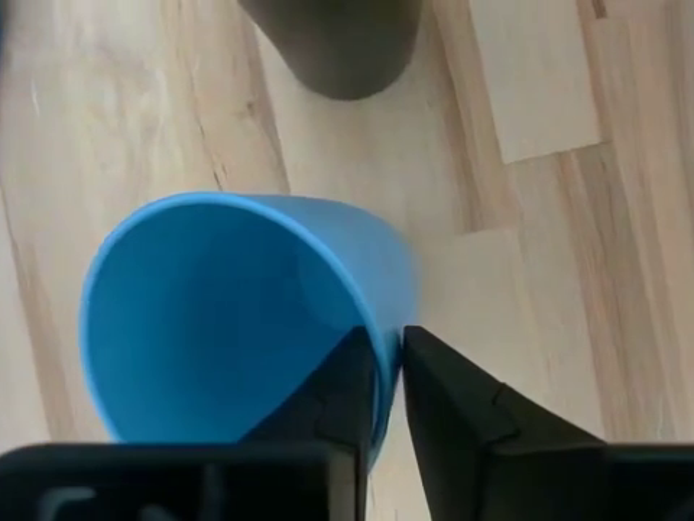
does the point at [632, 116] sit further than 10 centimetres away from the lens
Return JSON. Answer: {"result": true}
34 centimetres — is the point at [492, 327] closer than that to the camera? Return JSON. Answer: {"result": true}
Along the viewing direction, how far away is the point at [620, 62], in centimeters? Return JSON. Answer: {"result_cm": 19.6}
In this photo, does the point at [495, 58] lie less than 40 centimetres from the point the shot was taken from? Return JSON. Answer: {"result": true}
